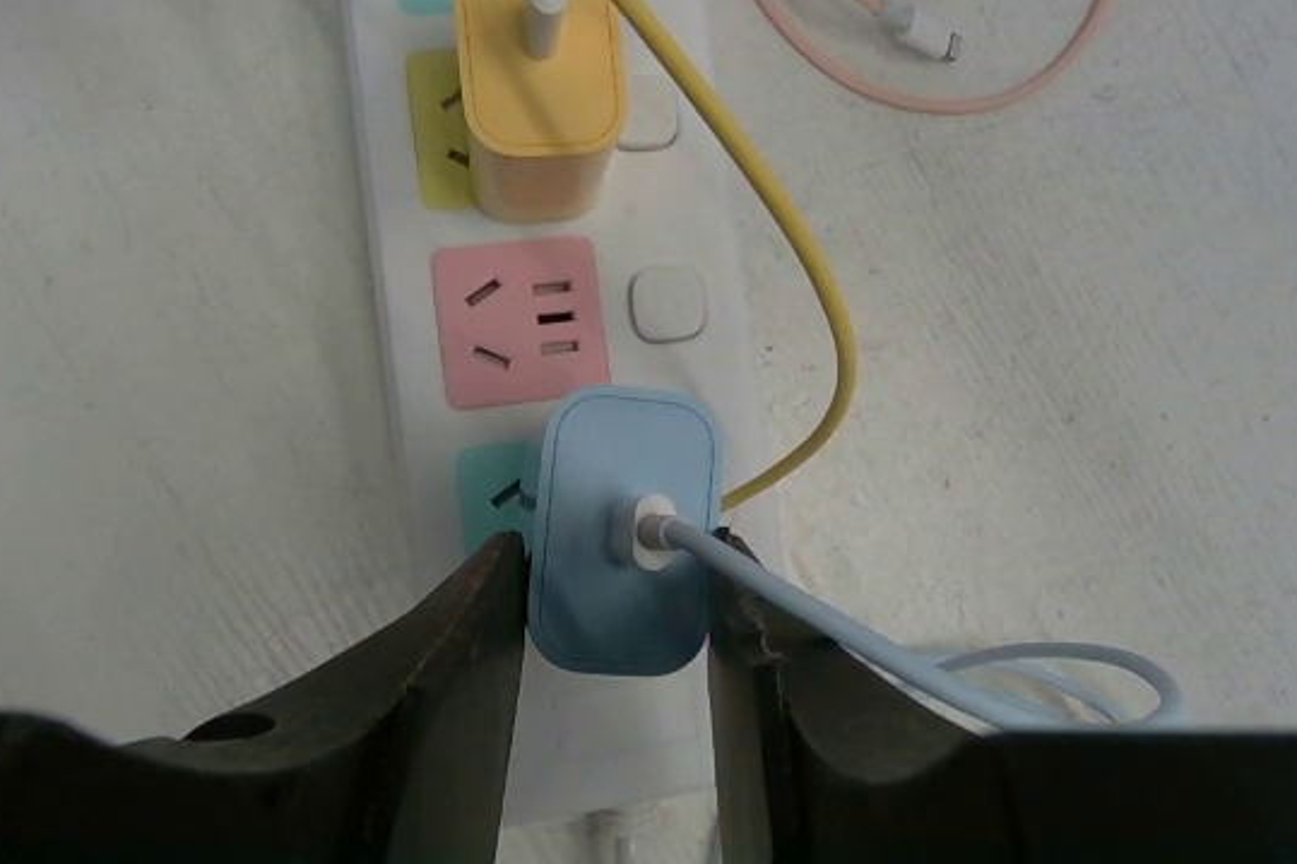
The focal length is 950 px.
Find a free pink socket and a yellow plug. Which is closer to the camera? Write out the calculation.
Free pink socket: at (520, 314), depth ≈ 19.3 cm
Yellow plug: at (542, 116), depth ≈ 15.7 cm
Comparison: 15.7 < 19.3
Answer: yellow plug
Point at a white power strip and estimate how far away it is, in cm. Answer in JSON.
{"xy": [600, 742], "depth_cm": 19.6}
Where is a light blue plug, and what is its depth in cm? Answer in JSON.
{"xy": [605, 614], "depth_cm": 13.8}
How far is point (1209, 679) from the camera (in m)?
0.25
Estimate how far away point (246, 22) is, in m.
0.22
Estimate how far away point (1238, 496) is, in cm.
25.2
